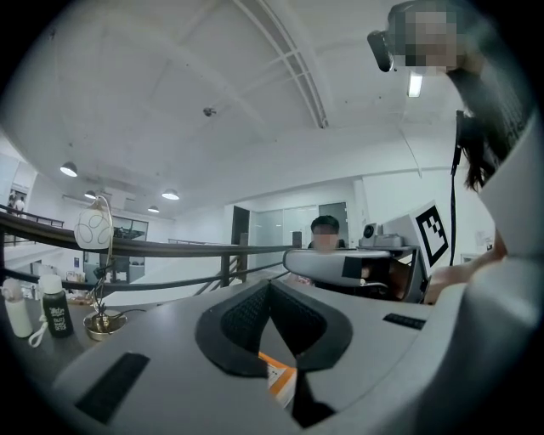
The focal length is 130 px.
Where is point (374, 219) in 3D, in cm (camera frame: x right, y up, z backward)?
(162.1, -3.1, -168.0)

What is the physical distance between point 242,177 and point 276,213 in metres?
2.02

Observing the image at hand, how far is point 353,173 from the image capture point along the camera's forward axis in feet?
6.24

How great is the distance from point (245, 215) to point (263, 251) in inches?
135.90

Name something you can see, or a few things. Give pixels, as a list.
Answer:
- orange pack (278, 375)

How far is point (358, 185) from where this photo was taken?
2757 mm

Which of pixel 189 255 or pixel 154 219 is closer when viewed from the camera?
pixel 189 255

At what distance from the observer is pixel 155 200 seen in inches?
170.82

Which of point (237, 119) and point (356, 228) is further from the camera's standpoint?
point (356, 228)

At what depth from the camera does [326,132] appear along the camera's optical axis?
225.0 centimetres

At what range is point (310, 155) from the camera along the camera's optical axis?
234.9 cm

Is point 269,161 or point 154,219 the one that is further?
point 154,219

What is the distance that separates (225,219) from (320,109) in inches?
150.55

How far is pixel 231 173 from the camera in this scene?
3.31 metres

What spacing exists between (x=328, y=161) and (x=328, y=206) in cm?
189.4

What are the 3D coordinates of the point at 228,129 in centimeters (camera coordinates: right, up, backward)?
(-95.5, 201.3, -251.7)

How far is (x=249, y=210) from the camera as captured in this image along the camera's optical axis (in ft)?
16.05

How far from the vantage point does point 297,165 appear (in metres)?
2.45
